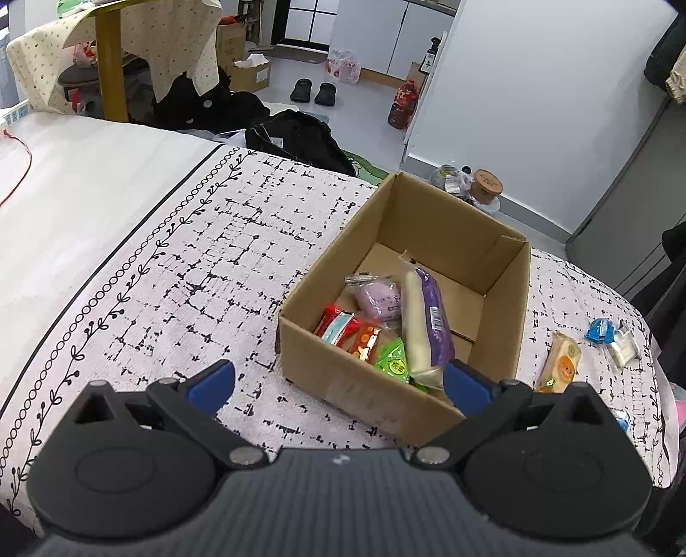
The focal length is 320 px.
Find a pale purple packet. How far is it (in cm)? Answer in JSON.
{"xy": [377, 294], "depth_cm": 30.2}
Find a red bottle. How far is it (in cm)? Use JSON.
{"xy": [406, 97], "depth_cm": 147.9}
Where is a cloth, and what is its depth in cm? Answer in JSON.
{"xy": [182, 43], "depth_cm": 71.1}
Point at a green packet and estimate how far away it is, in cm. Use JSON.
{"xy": [391, 360], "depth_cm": 25.1}
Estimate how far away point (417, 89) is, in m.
1.45
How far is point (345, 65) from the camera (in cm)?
193.4
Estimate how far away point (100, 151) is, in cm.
40.4
